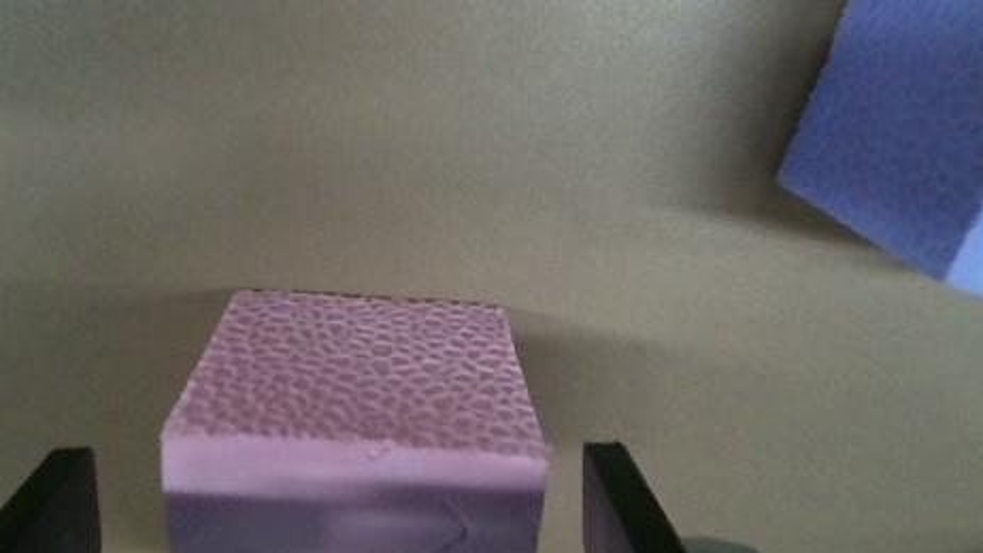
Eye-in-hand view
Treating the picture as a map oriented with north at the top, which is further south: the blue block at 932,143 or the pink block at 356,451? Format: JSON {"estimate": "the pink block"}
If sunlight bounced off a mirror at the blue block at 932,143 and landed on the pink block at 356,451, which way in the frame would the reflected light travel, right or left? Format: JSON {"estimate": "left"}
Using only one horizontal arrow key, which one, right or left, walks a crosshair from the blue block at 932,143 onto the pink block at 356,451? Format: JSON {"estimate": "left"}
